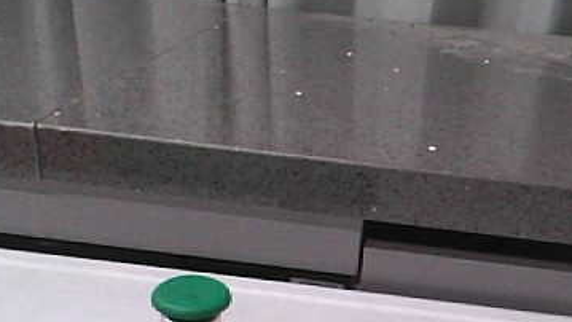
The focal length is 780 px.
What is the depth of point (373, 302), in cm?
54.2
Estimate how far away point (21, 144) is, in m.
0.528
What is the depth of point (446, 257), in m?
0.545
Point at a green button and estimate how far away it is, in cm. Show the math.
Position in the image: (184, 298)
Opposite edges: (152, 298), (230, 298)
Apparent size = 230 − 152 = 78 px
True size ≈ 3.7 cm
Distance = focal length × true size ÷ apparent size = 780 × 3.7 ÷ 78 = 37.0 cm
